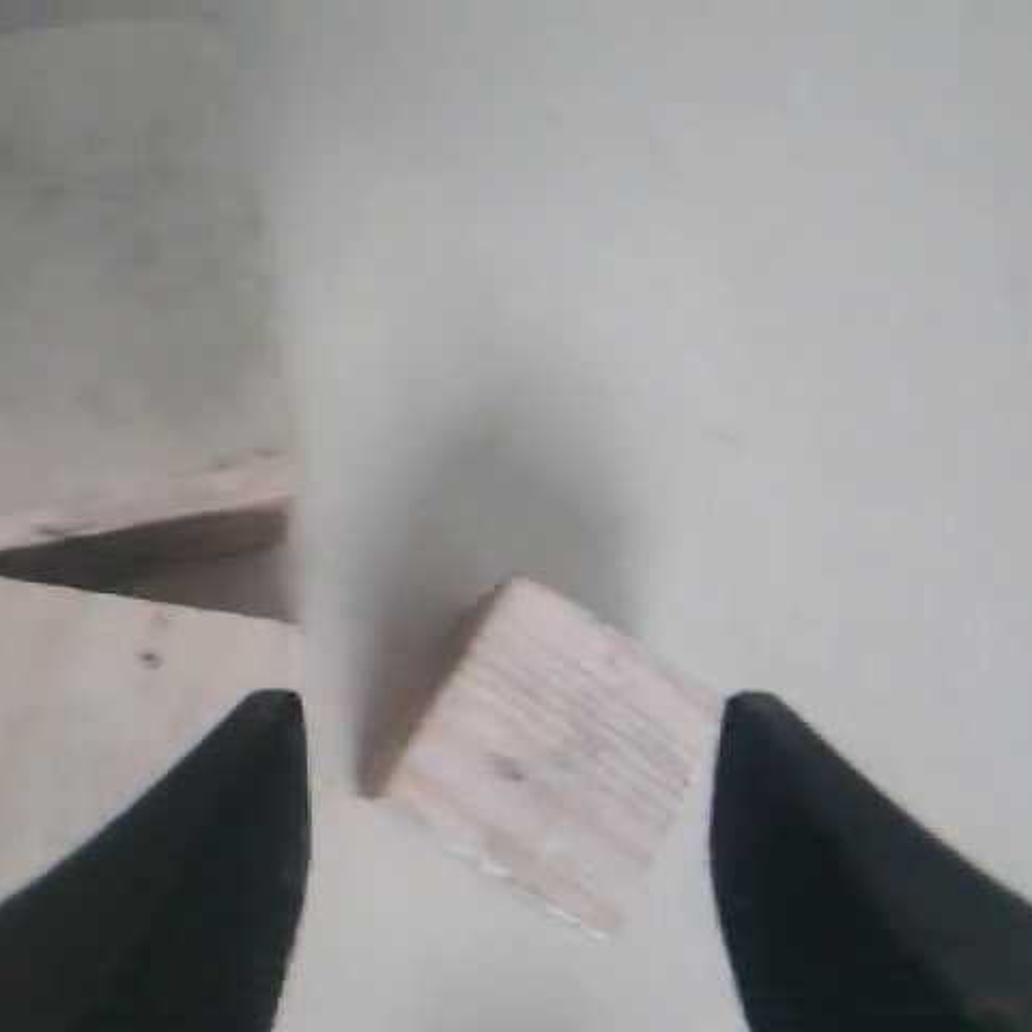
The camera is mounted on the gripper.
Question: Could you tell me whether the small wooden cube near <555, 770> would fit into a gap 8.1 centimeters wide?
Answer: Yes

